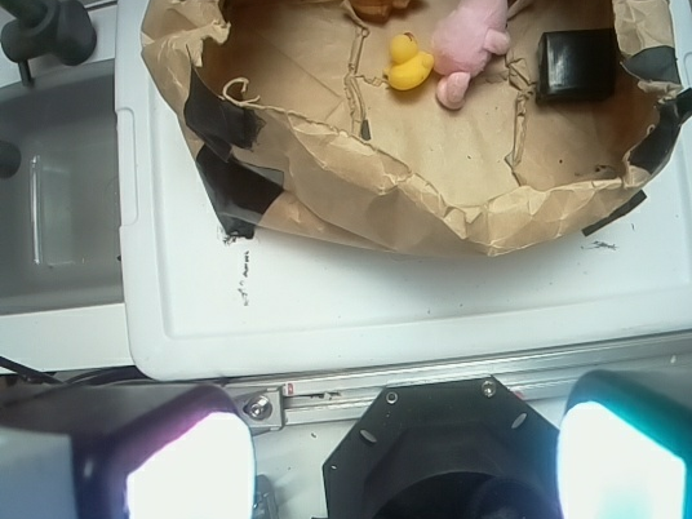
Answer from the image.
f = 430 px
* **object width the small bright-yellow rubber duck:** 2.7 cm
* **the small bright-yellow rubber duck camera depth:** 27.0 cm
